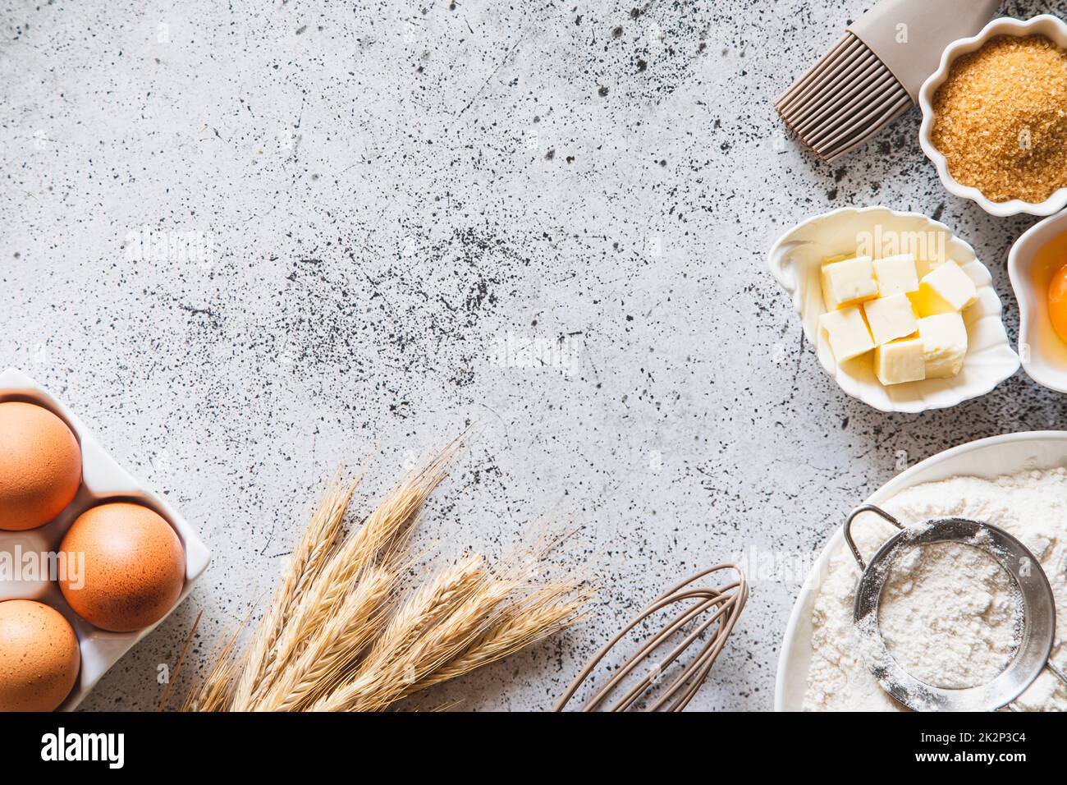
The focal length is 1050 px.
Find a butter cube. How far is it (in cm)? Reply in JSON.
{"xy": [943, 344], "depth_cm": 37.6}
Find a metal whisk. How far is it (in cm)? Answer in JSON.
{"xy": [694, 668], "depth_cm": 37.9}
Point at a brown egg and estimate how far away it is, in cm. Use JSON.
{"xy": [124, 566], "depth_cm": 35.3}
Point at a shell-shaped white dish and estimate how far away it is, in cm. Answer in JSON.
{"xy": [929, 254], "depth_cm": 38.7}
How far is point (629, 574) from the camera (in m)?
0.407
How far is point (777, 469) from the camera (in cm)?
40.7
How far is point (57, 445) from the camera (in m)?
0.359
